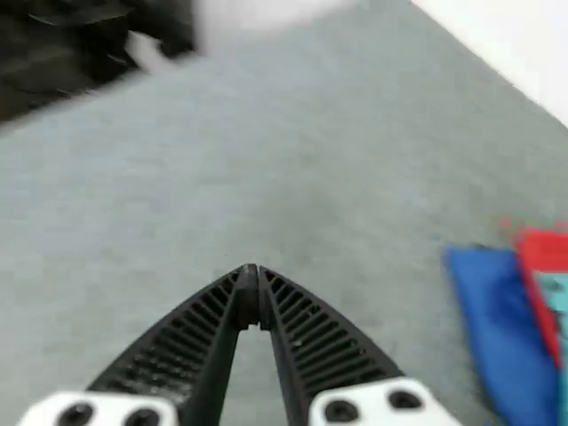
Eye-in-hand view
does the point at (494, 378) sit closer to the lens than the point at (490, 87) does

yes

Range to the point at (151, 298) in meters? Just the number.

0.36

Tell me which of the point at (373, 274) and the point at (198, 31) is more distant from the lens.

point at (198, 31)

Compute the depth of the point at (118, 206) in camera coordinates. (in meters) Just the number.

0.40

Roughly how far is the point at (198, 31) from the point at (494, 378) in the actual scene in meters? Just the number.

0.88

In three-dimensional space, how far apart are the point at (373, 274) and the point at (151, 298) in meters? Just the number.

0.20

